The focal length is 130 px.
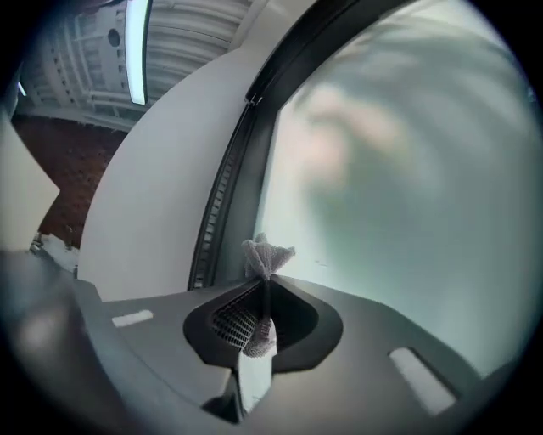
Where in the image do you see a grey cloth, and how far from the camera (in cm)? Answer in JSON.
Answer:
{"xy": [266, 256], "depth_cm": 10.9}

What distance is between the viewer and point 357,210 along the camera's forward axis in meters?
0.092

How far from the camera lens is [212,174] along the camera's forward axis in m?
0.313

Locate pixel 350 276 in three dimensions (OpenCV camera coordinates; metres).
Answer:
(0.059, 0.046, 0.082)

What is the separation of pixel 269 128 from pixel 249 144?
104 millimetres

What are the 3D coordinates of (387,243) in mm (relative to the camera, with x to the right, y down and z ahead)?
(77, 18, 67)

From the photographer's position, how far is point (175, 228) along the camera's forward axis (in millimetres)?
244

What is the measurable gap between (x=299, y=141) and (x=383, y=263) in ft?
0.665

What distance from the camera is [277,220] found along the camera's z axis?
0.184 metres

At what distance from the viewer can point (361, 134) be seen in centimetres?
9.8

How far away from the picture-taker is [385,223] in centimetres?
7.1

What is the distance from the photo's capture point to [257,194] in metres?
0.264

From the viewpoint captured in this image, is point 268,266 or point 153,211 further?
point 153,211

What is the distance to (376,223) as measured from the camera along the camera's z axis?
0.253 feet

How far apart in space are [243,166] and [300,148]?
0.405ft

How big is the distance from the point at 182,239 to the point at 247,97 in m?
0.450

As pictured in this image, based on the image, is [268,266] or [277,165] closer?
[268,266]

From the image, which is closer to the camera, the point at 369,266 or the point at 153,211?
the point at 369,266
